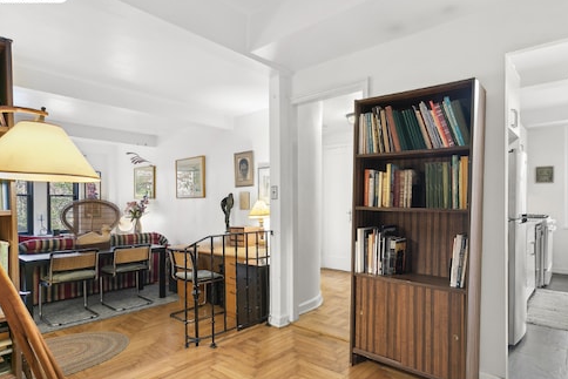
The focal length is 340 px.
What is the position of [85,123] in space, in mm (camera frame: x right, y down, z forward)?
(-3485, -1141, 6446)

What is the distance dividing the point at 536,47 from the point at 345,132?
409 centimetres

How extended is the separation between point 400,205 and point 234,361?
5.72 feet

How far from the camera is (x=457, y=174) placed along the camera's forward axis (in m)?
2.06

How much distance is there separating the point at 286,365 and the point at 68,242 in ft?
11.1

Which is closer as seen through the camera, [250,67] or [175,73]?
[250,67]

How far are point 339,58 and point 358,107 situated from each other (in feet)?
2.47

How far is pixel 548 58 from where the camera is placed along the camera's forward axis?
10.5 feet

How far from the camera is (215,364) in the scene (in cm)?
257

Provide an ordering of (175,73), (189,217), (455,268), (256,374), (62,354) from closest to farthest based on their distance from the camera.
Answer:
(455,268), (256,374), (62,354), (175,73), (189,217)

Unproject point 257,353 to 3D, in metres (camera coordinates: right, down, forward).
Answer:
(-0.21, 1.35, 2.72)

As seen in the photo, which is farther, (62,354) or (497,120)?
(62,354)

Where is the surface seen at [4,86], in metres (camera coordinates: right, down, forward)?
(-1.39, -0.51, 1.87)

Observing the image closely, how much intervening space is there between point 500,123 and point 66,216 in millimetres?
8433

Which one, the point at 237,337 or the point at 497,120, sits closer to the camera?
the point at 497,120

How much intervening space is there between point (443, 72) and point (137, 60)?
2910 mm

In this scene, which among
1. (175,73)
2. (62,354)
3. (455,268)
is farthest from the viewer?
(175,73)

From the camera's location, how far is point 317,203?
12.7ft

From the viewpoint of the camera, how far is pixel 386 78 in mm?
2722

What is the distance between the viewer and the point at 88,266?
13.8 feet

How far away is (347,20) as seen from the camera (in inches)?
96.1

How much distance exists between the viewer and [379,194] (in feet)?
8.04

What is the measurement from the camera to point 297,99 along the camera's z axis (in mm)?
3437
